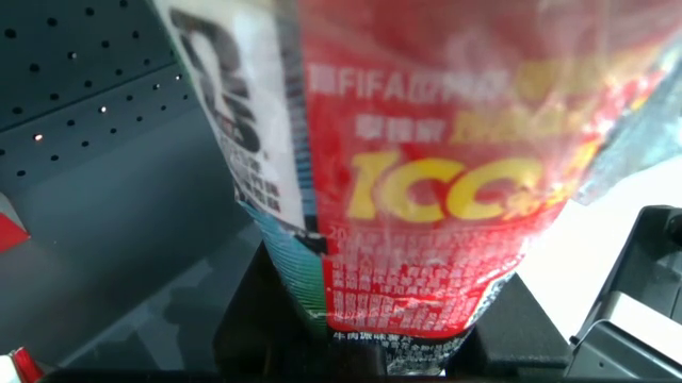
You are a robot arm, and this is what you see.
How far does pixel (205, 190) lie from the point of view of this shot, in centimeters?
30.8cm
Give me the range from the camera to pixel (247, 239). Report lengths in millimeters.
287mm
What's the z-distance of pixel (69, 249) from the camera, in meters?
0.257m
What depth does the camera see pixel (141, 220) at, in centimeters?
28.1cm
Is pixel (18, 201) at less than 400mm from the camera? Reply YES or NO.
YES
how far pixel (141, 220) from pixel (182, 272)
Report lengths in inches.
2.4in
